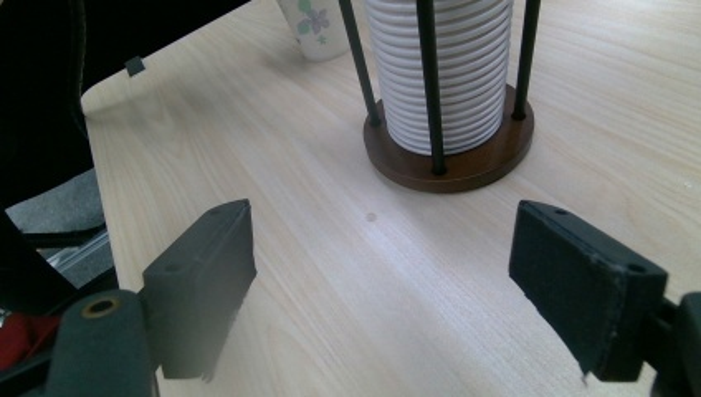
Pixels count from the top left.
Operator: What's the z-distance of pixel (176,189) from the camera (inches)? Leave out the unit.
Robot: 10.8
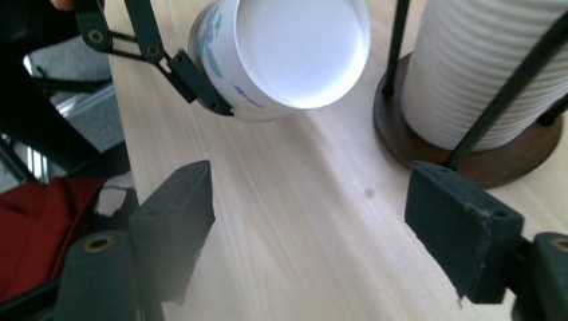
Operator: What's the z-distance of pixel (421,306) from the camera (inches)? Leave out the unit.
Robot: 6.2
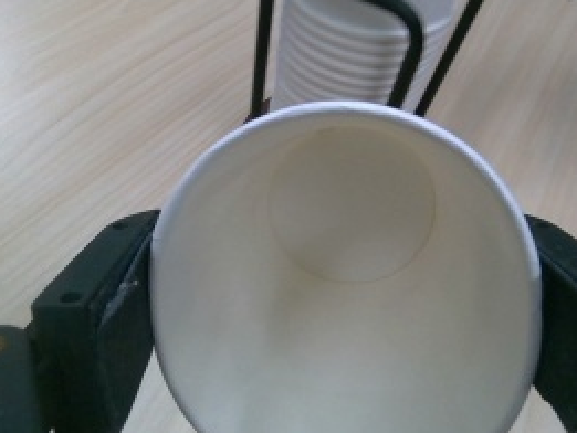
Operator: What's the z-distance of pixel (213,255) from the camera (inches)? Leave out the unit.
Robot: 3.9
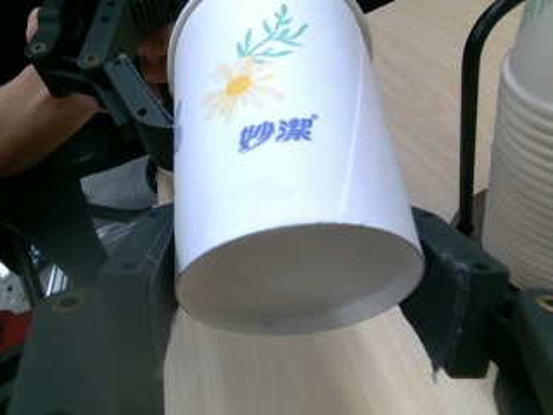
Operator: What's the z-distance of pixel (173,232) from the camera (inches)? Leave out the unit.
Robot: 3.0
